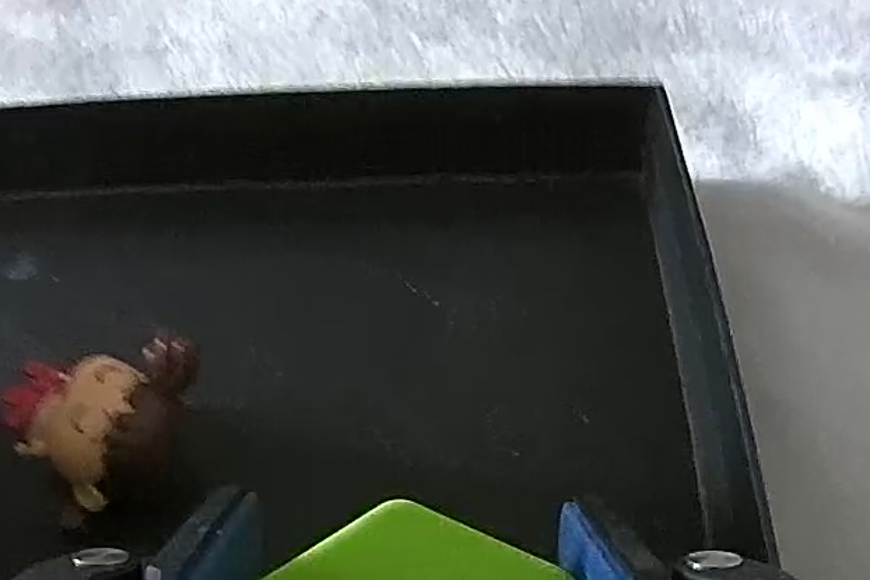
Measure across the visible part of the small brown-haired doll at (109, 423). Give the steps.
True size ≈ 2.8 cm
Opposite edges: (94, 357), (123, 485)
Size in the image = √((123 - 94)² + (485 - 357)²) = 131 px
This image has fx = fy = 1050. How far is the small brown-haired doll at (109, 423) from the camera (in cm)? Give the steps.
Distance = focal length · true size / size in the image = 1050 · 2.8 / 131 = 22.4 cm
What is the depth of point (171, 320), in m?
0.26
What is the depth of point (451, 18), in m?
0.37
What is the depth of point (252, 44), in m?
0.37
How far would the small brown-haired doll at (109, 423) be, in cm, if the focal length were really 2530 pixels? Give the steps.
Distance = focal length · true size / size in the image = 2530 · 2.8 / 131 = 54.1 cm
